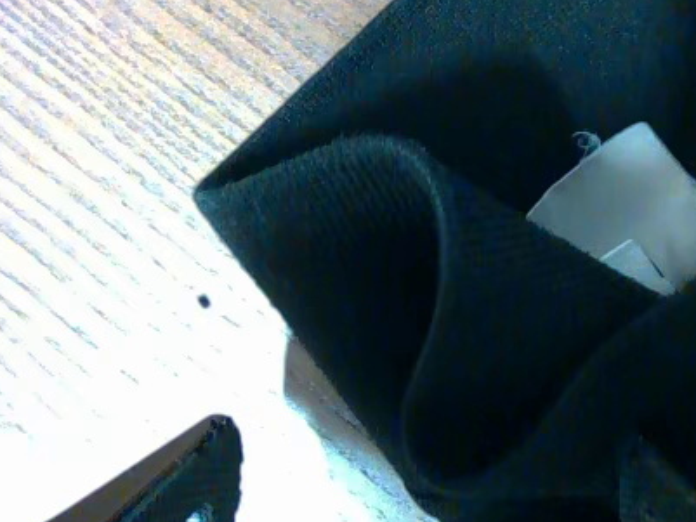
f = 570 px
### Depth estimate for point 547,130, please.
about 8.6 centimetres

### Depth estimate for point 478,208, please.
about 8.2 centimetres

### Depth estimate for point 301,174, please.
about 8.9 centimetres

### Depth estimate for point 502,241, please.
about 8.2 centimetres

